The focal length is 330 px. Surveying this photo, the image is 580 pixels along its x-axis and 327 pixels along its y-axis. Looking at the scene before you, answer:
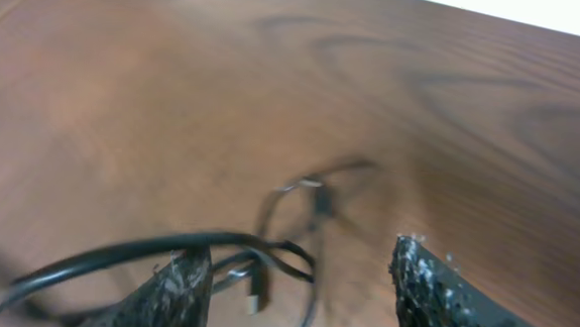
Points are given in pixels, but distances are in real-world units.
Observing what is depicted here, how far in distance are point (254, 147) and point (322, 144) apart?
0.067 metres

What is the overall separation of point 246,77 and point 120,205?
0.190 meters

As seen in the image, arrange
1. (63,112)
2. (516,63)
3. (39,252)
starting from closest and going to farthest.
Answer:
(516,63) → (39,252) → (63,112)

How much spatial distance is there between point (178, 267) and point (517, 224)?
9.56 inches

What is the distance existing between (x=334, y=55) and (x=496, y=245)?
0.759ft

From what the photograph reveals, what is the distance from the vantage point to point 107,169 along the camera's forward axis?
0.366 meters

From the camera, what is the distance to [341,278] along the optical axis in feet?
0.813

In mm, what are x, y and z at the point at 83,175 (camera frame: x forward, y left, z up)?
(373, 234, -13)

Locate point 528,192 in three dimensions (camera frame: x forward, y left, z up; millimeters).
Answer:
(236, -175, -21)

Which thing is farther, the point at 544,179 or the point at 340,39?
the point at 340,39

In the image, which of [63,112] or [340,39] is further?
[63,112]

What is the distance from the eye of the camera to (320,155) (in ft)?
0.976

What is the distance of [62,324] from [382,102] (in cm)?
35.5

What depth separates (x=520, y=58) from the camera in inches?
11.11

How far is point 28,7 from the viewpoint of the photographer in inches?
23.69

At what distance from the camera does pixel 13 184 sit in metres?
0.400

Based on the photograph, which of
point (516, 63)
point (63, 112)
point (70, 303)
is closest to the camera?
point (516, 63)

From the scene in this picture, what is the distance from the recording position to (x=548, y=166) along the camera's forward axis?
239 mm

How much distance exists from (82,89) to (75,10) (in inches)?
8.10

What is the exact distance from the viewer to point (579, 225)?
21.8 centimetres

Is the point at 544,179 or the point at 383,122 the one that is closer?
the point at 544,179

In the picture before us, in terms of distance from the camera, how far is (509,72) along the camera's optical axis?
0.279 meters

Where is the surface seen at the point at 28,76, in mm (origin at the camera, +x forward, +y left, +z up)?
(499, 397, 133)
